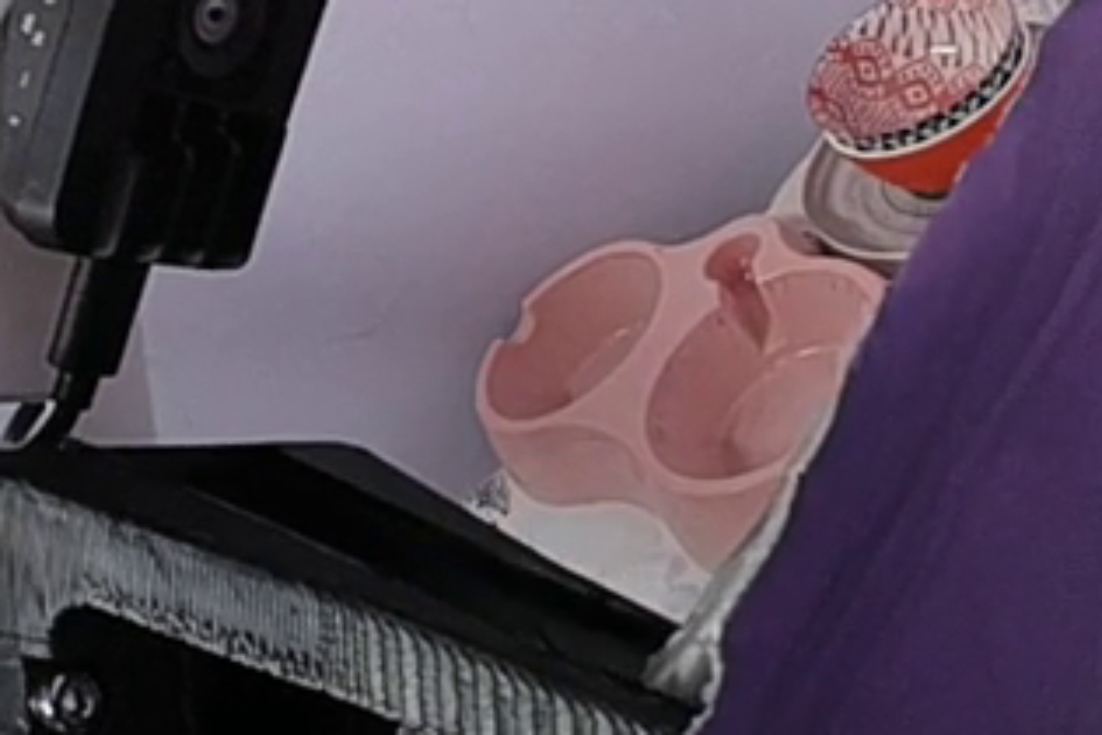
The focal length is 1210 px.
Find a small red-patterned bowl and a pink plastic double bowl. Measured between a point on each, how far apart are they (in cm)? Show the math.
Small red-patterned bowl: at (921, 75), depth ≈ 56.2 cm
Pink plastic double bowl: at (666, 379), depth ≈ 58.3 cm
Offset across the image ≈ 20.1 cm
Depth offset = 58.3 − 56.2 = 2.1 cm
Distance = √(offset across the image² + depth offset²) = √(20.1² + 2.1²) = 20.2 cm
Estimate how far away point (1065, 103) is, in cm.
11.6
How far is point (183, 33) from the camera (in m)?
0.132
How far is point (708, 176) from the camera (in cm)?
74.2
